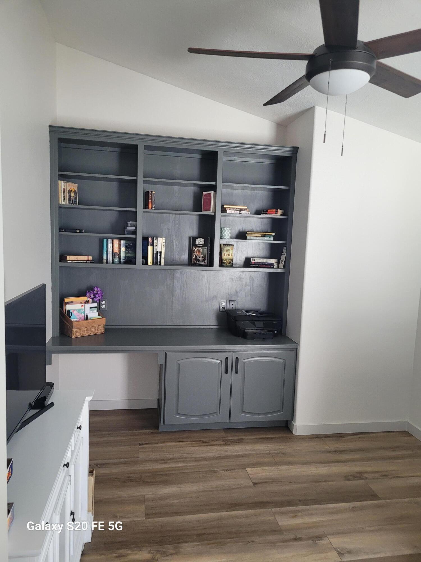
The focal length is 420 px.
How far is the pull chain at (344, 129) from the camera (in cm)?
196.5
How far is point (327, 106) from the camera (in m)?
1.704
